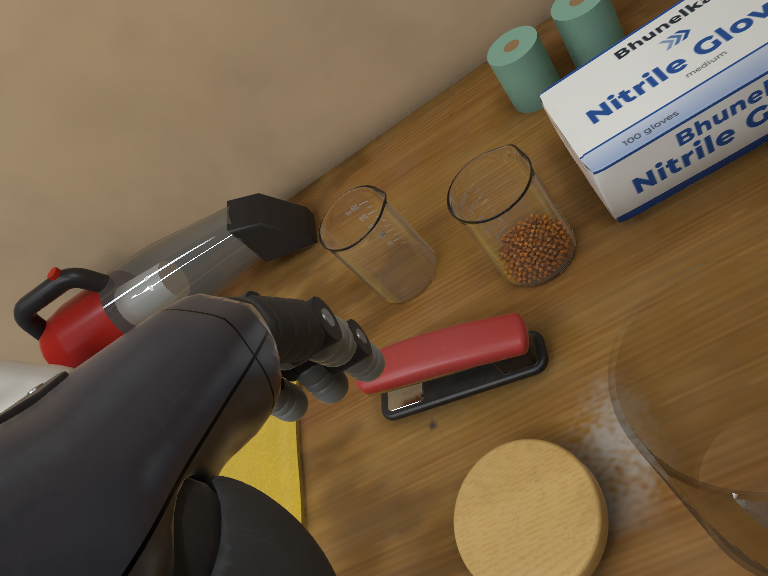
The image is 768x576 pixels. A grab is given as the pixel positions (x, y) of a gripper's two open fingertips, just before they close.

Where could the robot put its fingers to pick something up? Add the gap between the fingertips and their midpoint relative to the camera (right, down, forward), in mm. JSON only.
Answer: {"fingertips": [[457, 241], [553, 173]], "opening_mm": 90, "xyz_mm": [95, -63, 490]}

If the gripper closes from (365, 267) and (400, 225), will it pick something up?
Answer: No

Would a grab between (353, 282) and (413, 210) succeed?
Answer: Yes

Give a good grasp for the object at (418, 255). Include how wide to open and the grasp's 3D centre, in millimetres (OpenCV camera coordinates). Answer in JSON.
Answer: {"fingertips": [[351, 282], [414, 211]], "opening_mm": 83, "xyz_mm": [-1, -36, 550]}

